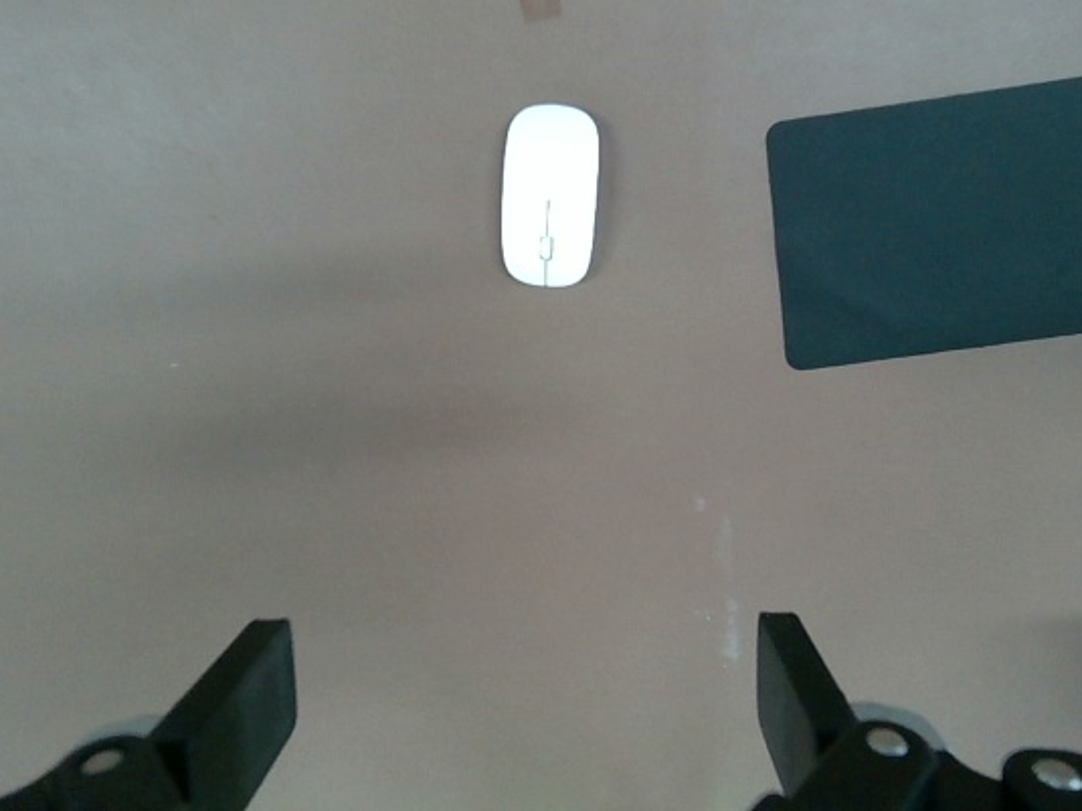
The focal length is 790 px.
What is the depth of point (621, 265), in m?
0.509
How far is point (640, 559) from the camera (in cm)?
56.1
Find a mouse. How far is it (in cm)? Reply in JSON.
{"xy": [553, 142], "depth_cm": 48.1}
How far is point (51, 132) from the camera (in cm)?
49.6
